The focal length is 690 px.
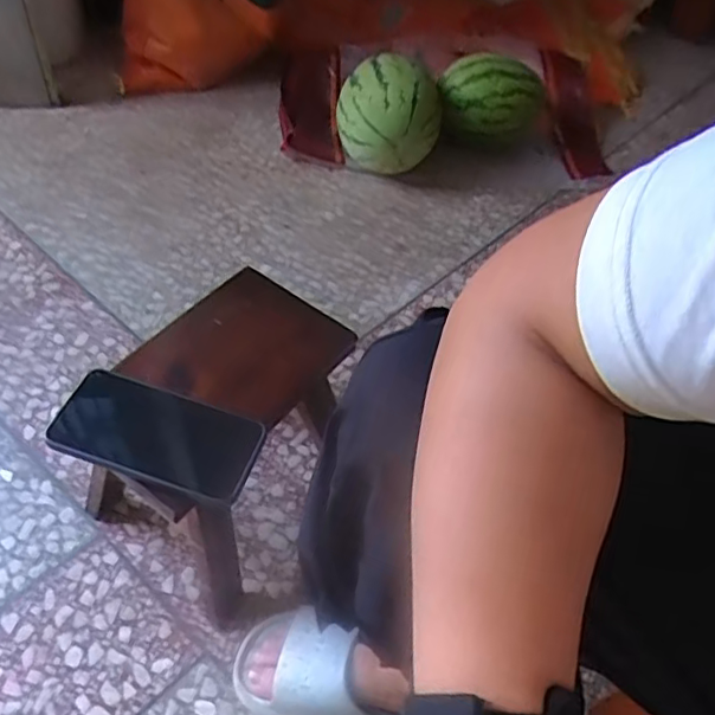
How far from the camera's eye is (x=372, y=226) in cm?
110.6

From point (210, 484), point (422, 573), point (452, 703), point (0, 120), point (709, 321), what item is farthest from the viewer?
point (0, 120)

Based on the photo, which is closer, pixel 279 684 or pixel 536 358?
pixel 536 358

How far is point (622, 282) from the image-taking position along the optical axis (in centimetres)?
23.0

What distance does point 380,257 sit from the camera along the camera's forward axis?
1.046m

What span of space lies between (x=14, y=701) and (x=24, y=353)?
421mm

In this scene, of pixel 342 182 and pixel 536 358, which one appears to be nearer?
pixel 536 358

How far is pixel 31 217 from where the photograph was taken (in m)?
1.029

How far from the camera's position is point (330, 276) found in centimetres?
101.1

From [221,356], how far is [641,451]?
0.410 metres

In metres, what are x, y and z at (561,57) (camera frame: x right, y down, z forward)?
(0.429, -0.631, 1.445)

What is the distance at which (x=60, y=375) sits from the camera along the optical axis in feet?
2.824

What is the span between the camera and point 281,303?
26.08 inches

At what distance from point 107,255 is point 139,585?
1.656 ft

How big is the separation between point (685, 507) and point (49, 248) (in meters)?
0.939

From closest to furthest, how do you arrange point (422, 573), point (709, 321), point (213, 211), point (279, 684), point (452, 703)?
point (709, 321) < point (452, 703) < point (422, 573) < point (279, 684) < point (213, 211)

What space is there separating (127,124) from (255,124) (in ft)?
0.738

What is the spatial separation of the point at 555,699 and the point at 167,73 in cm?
129.7

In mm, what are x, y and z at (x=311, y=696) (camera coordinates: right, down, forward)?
(-40, 296, 600)

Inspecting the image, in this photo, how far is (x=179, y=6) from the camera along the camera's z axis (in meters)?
1.221

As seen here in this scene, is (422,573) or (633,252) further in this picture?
(422,573)

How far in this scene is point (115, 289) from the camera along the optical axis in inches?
37.93

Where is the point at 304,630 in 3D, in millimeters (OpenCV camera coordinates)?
(-50, 257, 648)
